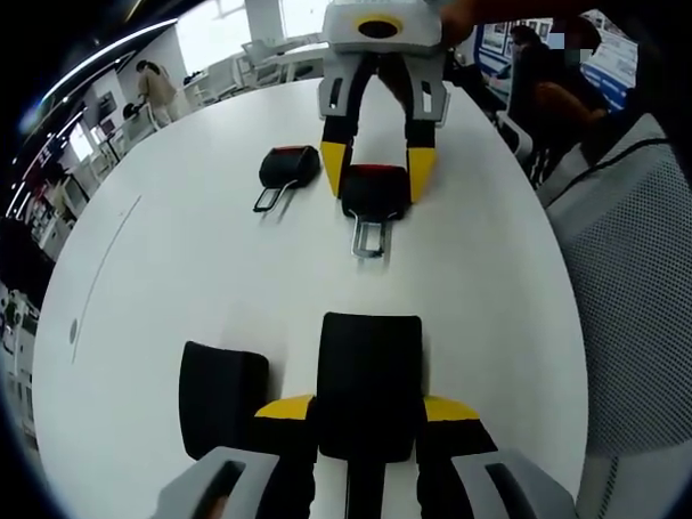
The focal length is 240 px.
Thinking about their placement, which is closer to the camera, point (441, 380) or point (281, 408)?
point (281, 408)

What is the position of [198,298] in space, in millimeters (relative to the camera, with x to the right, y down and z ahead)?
(-122, 29, 172)

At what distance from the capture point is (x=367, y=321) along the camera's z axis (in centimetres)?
11.3

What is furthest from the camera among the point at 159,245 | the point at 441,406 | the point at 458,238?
the point at 159,245

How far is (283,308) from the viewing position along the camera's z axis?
0.160m

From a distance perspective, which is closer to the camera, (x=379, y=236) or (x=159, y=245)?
(x=379, y=236)

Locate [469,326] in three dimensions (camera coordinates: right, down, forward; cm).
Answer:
(8.1, 4.3, 14.0)

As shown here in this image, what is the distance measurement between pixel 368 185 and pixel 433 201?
0.065 meters

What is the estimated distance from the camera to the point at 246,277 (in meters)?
0.177

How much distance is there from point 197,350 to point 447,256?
183mm

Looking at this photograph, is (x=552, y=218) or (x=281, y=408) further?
(x=552, y=218)

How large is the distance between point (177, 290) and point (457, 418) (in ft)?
0.744

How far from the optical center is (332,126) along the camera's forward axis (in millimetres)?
175

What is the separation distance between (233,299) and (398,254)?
0.423ft

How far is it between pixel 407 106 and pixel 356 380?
0.194 meters

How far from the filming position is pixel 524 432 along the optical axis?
0.093 meters

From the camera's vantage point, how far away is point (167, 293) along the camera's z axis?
0.178 metres

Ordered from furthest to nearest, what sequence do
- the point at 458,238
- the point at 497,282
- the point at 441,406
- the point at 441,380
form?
1. the point at 458,238
2. the point at 497,282
3. the point at 441,380
4. the point at 441,406

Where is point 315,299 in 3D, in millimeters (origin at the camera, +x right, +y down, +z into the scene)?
(-21, 27, 162)

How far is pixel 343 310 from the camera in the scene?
0.155 metres

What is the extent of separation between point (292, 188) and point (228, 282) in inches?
4.21

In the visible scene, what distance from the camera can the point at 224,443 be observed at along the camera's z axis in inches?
3.62

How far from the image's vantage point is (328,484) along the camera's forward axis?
0.095 meters
